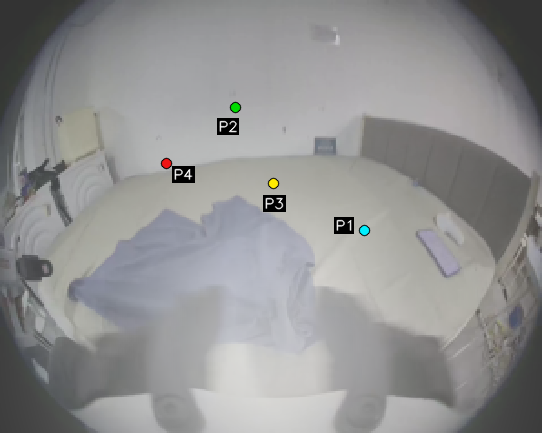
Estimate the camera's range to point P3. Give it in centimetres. 62.3 centimeters.
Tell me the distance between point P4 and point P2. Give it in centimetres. 70.2 centimeters.
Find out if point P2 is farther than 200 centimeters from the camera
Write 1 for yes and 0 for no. 0
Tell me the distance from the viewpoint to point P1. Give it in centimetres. 35.7 centimeters.
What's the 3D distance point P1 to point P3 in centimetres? 38.4 centimeters.
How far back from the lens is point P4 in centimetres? 108.0 centimeters.
